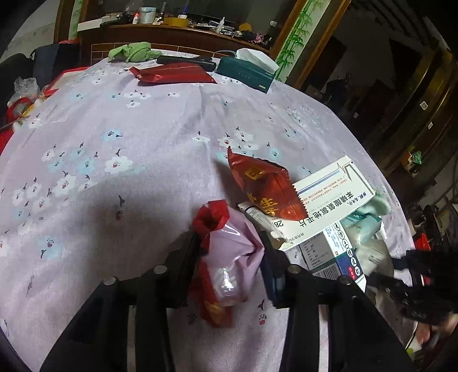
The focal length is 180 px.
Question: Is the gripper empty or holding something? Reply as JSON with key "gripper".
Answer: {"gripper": "holding something"}

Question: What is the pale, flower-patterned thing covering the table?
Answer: a tablecloth

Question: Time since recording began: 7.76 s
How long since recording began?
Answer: 7.76 s

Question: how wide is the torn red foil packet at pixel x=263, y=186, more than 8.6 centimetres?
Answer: no

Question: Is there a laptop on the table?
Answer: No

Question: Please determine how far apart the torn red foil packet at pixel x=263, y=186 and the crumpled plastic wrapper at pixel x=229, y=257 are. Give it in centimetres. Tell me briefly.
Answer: Somewhere around 5.9 centimetres.

